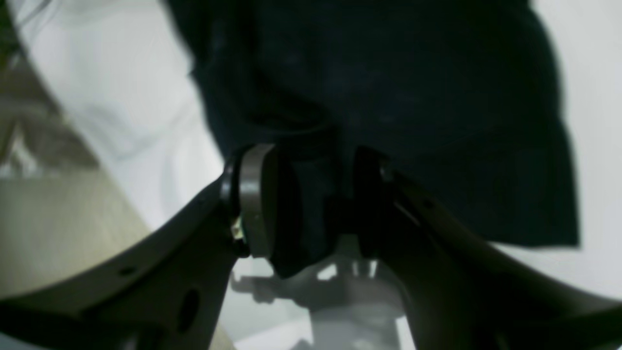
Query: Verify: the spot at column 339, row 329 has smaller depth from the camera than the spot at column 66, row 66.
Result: yep
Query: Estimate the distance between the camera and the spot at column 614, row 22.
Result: approx. 17.1 centimetres
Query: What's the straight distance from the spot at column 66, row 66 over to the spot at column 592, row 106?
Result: approx. 43.6 centimetres
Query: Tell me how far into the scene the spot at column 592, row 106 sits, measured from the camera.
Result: approx. 17.6 centimetres
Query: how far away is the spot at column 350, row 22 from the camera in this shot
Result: approx. 18.2 centimetres
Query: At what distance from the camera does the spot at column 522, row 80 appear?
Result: approx. 16.3 centimetres
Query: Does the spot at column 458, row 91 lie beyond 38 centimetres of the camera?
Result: nope
